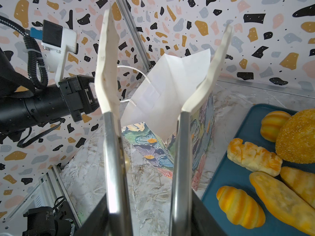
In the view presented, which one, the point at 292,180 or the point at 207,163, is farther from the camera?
the point at 207,163

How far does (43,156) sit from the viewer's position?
0.580 meters

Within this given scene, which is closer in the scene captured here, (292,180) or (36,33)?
(36,33)

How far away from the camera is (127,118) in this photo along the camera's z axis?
26.2 centimetres

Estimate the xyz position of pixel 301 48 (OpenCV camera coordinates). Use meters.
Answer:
(0.401, -0.183, 0.394)

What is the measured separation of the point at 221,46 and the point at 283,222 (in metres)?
0.383

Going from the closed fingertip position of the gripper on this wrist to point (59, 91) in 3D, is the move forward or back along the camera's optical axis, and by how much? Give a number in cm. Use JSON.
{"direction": "forward", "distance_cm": 11.9}

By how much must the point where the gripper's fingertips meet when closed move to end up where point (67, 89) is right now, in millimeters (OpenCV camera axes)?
(-136, -93, 107)

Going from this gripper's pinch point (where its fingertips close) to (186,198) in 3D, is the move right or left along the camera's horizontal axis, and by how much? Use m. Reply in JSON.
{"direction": "right", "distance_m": 0.022}

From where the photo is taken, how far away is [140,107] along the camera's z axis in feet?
0.960

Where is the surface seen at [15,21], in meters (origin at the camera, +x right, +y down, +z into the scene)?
(-0.464, -0.296, 0.404)

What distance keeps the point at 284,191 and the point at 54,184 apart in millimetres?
770

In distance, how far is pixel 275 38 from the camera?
409 millimetres

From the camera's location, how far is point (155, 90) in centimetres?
31.8

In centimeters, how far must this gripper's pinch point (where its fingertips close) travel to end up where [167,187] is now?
34.8

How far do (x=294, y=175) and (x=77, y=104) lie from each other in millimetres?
459

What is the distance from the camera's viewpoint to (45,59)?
7.97 inches

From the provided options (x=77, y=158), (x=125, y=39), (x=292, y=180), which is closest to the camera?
(x=292, y=180)

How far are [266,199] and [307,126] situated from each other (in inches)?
6.77

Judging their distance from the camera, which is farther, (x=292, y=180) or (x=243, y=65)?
(x=243, y=65)

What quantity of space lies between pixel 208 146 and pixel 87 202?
1.487 feet

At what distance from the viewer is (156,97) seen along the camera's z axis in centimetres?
32.5

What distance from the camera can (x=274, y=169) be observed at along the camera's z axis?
314 millimetres

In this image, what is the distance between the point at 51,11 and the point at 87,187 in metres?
0.627

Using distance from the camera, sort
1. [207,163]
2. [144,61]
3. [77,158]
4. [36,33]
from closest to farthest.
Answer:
1. [36,33]
2. [207,163]
3. [77,158]
4. [144,61]

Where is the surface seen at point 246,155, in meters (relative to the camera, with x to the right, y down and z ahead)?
(0.222, 0.087, 0.345)

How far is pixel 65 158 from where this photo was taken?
2.151 ft
